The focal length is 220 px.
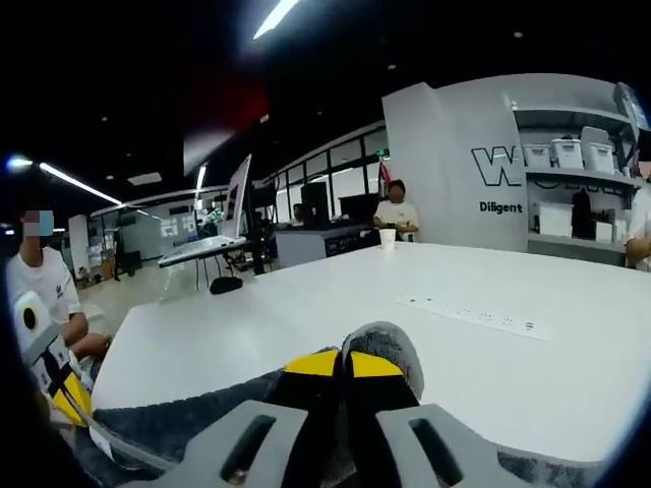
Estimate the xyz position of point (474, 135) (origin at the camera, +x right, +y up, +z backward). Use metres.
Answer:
(1.605, 1.394, -1.847)

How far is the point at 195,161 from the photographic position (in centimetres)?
64.6

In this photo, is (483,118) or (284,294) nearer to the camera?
(284,294)

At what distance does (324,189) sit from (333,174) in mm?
1819

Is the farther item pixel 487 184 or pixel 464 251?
pixel 487 184

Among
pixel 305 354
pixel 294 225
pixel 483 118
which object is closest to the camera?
pixel 305 354

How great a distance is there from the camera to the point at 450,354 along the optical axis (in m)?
0.221

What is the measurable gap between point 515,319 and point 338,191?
4415 millimetres

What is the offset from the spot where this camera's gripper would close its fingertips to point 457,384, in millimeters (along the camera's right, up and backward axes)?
(114, -80, -41)

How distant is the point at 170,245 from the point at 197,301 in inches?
209.92

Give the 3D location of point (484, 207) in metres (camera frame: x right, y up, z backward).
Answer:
(1.691, 0.539, -2.004)

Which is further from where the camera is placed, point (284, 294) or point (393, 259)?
point (393, 259)

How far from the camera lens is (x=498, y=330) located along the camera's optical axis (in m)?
0.236

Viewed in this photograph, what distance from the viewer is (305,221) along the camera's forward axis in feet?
9.592

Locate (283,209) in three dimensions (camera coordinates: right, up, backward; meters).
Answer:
(-1.444, 1.209, -5.575)

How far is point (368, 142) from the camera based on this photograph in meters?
3.583

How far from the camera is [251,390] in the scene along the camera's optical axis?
0.590ft

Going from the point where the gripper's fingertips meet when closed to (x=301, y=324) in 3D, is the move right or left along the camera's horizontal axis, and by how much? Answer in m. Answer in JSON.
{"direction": "left", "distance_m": 0.070}

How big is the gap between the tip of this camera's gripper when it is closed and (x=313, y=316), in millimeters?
256

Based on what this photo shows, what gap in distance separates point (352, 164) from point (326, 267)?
377.5 cm

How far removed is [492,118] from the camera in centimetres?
160.0

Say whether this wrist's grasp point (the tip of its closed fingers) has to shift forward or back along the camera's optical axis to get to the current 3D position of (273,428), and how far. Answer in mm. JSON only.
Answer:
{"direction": "back", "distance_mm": 84}

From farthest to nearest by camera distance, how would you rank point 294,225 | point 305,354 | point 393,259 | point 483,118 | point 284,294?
point 294,225 > point 483,118 > point 393,259 > point 284,294 > point 305,354

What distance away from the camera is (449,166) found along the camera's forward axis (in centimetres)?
216.7

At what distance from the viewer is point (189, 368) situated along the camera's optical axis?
0.704 feet

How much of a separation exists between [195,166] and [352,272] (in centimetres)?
72.1

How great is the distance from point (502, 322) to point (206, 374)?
43.5 centimetres
